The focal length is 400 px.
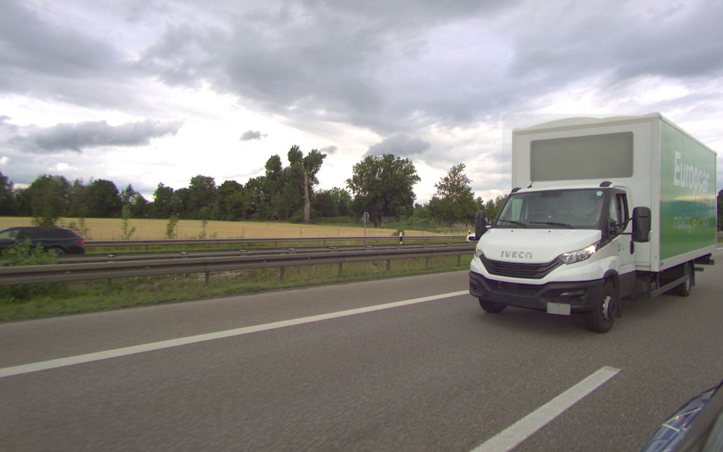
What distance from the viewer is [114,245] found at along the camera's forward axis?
20.5m

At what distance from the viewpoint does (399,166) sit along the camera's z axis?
7768cm

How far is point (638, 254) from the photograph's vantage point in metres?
6.78

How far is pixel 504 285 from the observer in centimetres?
635

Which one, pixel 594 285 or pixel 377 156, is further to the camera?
pixel 377 156

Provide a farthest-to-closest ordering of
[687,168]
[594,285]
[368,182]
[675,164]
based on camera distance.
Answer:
[368,182], [687,168], [675,164], [594,285]

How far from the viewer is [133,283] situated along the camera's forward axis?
11.2 metres

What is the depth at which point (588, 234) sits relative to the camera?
19.2ft

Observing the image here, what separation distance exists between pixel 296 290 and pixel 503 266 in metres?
4.73

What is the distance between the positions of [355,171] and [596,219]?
73055 mm

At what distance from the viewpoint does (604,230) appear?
19.6 ft

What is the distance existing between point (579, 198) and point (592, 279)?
2589 millimetres

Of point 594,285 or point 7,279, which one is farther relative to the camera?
point 7,279

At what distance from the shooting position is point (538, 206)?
8.02 m

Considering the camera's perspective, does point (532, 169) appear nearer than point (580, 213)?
No

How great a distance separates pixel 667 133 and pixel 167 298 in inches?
370

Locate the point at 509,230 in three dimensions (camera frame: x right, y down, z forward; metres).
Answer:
(2.53, 0.07, 6.90)

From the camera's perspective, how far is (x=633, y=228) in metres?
6.66

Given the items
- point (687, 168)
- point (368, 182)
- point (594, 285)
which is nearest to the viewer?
point (594, 285)

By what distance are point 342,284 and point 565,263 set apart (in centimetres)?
571

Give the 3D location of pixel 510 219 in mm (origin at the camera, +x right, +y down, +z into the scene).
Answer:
(2766, -112, 7517)

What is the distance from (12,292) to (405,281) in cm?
951

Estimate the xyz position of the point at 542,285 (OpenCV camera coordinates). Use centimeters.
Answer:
(267, 85, 598)
